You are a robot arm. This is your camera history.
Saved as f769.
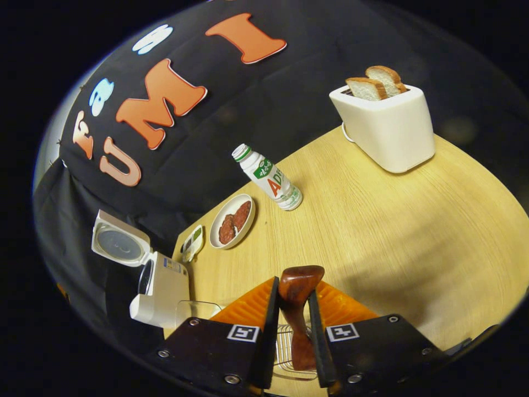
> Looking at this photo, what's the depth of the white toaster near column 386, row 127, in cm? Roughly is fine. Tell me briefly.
19 cm from the camera.
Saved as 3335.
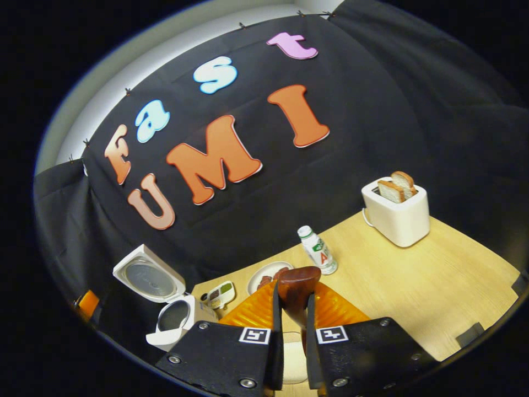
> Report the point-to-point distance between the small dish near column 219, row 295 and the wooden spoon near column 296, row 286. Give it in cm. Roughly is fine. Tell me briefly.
Estimated: 72 cm.
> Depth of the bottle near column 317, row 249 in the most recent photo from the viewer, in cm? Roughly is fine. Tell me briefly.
Its depth is about 44 cm.
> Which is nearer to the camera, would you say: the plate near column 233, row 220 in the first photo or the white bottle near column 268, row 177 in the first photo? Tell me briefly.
The white bottle, it seems.
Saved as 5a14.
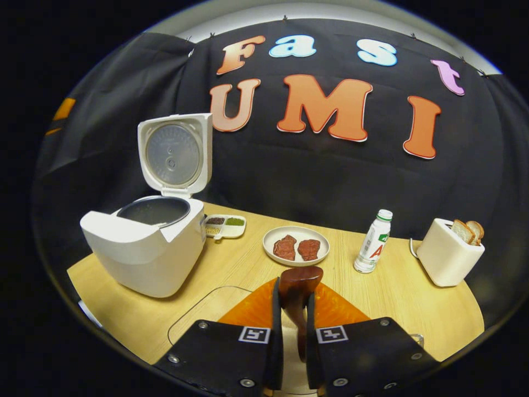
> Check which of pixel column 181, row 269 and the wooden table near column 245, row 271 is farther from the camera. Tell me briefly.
My answer is the wooden table near column 245, row 271.
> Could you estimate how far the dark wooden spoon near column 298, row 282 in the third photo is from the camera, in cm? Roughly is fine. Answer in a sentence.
The camera is 10 cm from the dark wooden spoon near column 298, row 282 in the third photo.
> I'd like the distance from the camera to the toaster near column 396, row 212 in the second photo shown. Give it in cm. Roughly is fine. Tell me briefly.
I'd say 34 cm.
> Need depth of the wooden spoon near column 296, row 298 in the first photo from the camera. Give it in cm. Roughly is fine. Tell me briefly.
About 11 cm from the camera.
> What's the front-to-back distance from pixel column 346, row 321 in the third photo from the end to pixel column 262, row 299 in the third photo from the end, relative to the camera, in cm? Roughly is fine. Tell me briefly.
Estimated 4 cm.
